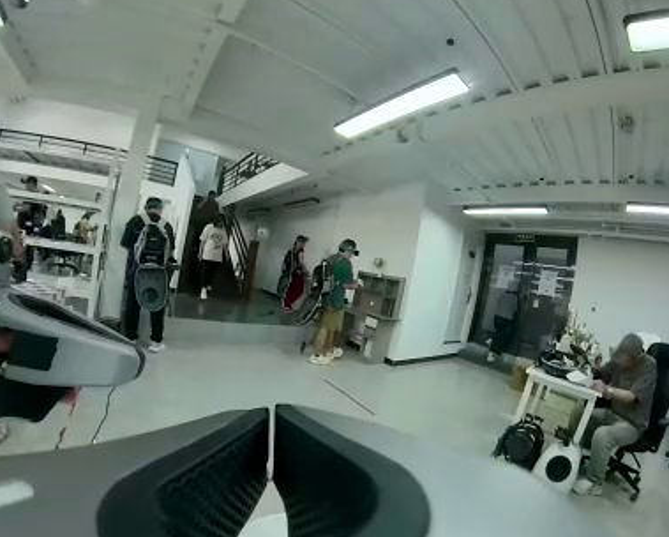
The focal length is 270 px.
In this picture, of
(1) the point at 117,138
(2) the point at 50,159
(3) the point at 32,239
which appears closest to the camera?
(3) the point at 32,239

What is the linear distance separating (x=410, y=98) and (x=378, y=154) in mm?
1616

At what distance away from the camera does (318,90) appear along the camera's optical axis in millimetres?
2173

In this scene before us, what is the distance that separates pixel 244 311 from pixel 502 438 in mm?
3283

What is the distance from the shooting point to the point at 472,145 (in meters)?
2.650

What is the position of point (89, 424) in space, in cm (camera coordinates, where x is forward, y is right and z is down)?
(94.4, -131.7, 88.3)

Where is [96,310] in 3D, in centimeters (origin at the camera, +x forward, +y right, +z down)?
(183.3, -217.4, 37.5)

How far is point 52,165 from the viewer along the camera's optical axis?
63.20 inches

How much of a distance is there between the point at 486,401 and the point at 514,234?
300.8cm

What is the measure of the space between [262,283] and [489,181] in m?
4.257

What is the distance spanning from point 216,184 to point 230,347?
3708 millimetres

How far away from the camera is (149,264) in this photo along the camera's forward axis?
79.31 inches

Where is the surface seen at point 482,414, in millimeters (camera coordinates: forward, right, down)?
(2381, 1527, 1401)

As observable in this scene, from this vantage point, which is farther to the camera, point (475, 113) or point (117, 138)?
point (117, 138)

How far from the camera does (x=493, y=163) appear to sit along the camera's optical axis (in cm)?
290.7

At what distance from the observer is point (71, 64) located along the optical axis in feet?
4.479

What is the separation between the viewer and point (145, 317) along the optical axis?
2.143 meters

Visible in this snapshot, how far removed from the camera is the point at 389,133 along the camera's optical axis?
8.753 ft

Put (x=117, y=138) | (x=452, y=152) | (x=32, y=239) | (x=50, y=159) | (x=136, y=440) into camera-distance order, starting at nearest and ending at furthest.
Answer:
(x=136, y=440), (x=32, y=239), (x=50, y=159), (x=452, y=152), (x=117, y=138)

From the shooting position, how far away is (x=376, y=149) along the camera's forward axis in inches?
112.59

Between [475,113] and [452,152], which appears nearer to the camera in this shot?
[475,113]

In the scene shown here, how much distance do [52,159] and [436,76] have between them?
3231 mm
